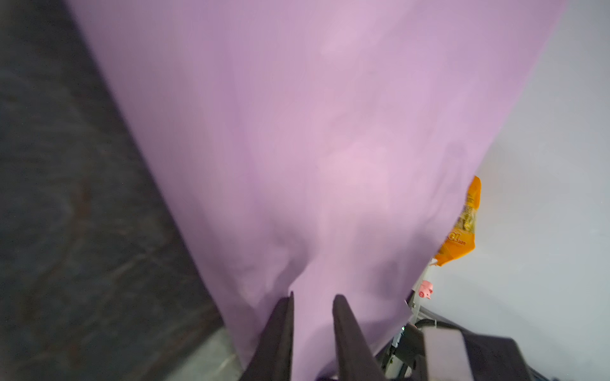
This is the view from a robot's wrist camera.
Checking: how far is the surface at (212, 363) from my camera right now (cm)? Digits only.
=> 8.9
Camera-wise, the surface at (557, 337) or the surface at (221, 344), which is closer?
=> surface at (221, 344)
Quick one: depth of the surface at (81, 128) (cm)? Digits only.
=> 4.5
How far back from the lens is the surface at (280, 357) (cm)? Digits only.
=> 6.3
